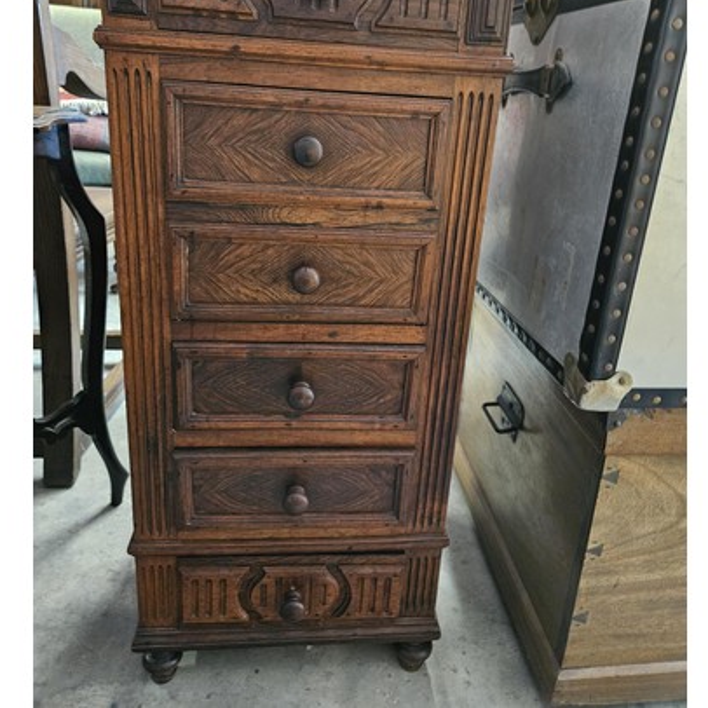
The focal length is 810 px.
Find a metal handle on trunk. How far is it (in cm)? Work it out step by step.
Location: (506, 414)
Opposite edges: (504, 382), (513, 440)
Apparent span = √((513 - 504)² + (440 - 382)²) = 59 px
Real span ≈ 7.6 cm
Depth = focal length × real span / apparent span = 810 × 7.6 / 59 = 104.3 cm
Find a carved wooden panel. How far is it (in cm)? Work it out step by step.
Location: (297, 119)
Opposite edges: (171, 136), (440, 150)
Apparent span = √((440 - 171)² + (150 - 136)²) = 269 px
Real span ≈ 24.7 cm
Depth = focal length × real span / apparent span = 810 × 24.7 / 269 = 74.4 cm
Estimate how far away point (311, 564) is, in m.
0.89
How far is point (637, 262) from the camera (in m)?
0.78
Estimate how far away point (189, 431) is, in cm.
82.2
